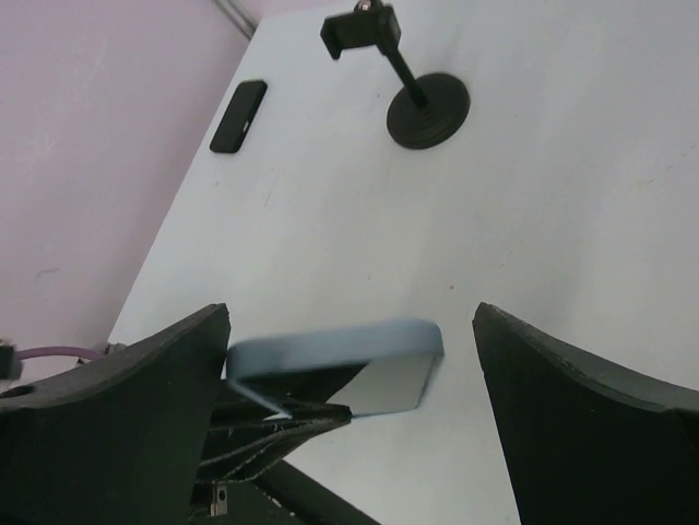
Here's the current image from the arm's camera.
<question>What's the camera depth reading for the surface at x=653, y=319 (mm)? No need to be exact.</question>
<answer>Close to 360 millimeters.</answer>
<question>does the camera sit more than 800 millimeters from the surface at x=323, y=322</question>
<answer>No</answer>
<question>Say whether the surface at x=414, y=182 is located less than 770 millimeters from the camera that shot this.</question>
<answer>Yes</answer>
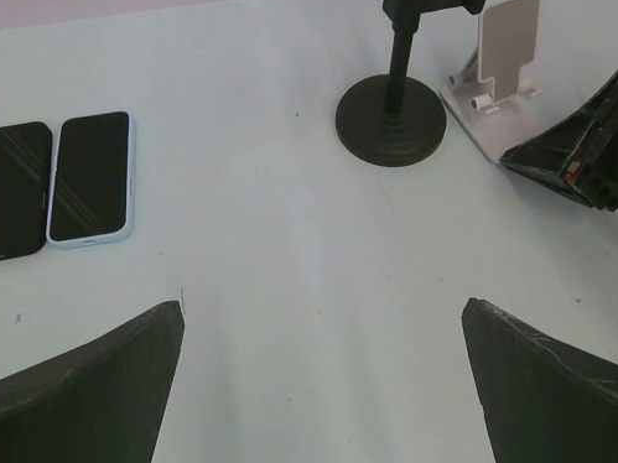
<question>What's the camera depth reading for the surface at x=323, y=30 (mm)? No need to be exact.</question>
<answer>Close to 572 millimeters.</answer>
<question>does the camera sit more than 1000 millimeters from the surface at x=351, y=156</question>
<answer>No</answer>
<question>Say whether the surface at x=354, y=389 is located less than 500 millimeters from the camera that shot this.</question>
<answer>Yes</answer>
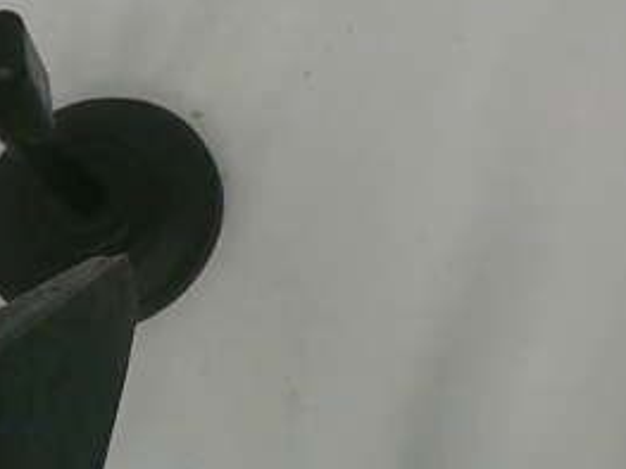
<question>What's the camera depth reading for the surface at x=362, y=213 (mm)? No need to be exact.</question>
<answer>Close to 425 millimeters.</answer>
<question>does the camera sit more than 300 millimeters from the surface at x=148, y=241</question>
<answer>Yes</answer>
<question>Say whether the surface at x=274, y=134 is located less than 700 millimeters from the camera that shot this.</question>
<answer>Yes</answer>
